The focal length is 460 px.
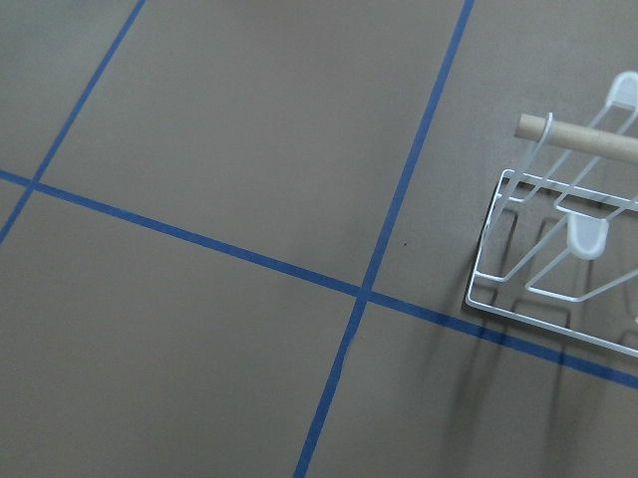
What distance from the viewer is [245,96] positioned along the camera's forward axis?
1.695 ft

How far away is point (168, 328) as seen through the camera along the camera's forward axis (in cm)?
43.5

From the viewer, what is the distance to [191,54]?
0.55 m

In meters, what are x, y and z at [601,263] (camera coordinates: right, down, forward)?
(0.242, 0.022, 0.395)

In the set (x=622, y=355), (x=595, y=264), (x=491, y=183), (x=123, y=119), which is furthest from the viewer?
(x=123, y=119)

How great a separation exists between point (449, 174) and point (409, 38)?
17.5cm

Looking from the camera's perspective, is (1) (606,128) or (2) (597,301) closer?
(2) (597,301)

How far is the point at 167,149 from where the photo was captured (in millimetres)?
507

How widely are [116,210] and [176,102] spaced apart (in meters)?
0.14

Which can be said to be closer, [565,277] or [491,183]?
[565,277]

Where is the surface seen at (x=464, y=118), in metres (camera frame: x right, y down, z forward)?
(0.145, -0.121, 0.466)

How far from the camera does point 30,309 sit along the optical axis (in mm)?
464

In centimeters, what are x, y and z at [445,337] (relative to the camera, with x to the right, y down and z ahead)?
(10.7, 8.5, 39.5)

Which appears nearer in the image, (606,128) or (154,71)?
(606,128)

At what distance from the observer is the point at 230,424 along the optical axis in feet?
1.30

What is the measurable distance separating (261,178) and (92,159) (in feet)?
0.66

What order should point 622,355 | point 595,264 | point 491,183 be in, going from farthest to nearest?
point 491,183
point 595,264
point 622,355

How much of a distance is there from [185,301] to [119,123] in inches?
9.25

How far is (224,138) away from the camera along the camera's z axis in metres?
0.50

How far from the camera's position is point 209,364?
417mm

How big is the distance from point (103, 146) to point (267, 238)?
0.23m

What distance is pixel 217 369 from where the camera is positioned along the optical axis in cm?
41.5

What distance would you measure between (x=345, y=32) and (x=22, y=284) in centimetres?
44.3
